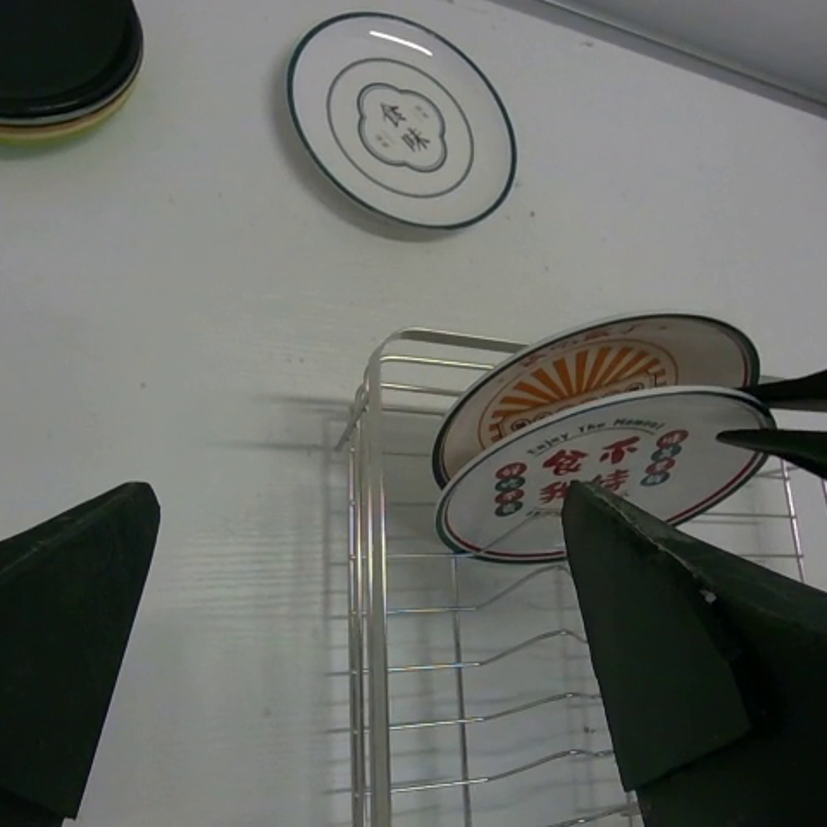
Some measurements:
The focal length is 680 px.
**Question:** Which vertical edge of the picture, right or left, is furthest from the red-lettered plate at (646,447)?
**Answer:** left

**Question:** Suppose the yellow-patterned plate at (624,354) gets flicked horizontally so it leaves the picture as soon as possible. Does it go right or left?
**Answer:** right

